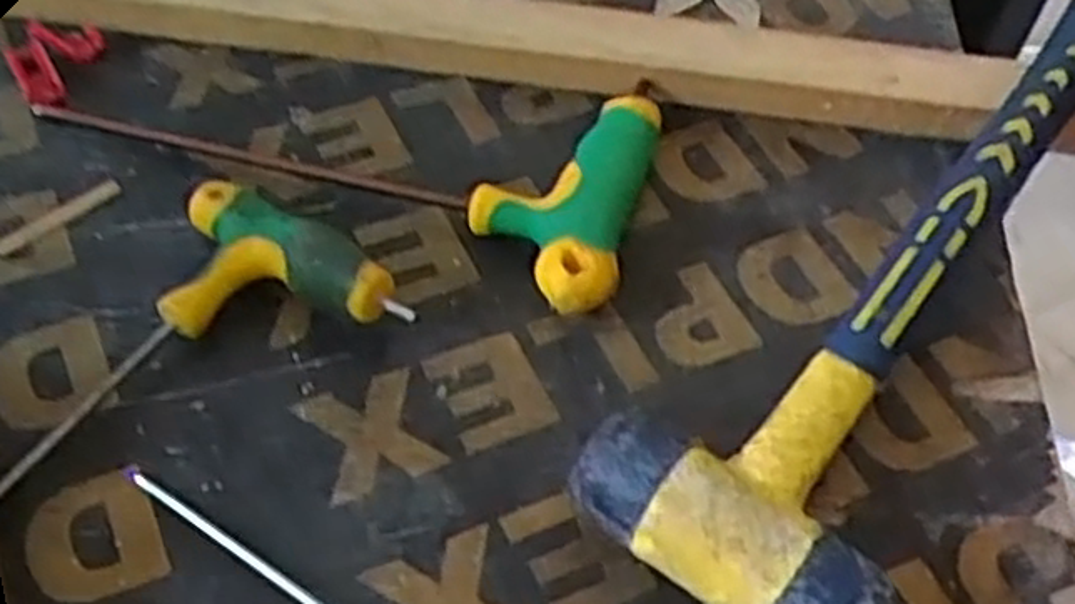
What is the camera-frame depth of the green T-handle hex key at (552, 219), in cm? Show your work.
Edges: (34, 115), (646, 96)
Real size across the view ≈ 19.7 cm
Apparent size = √((646 - 34)² + (115 - 96)²) = 612 px
Focal length ≈ 1140 px
Distance from the camera = focal length × real size / apparent size = 1140 × 19.7 / 612 = 36.7 cm
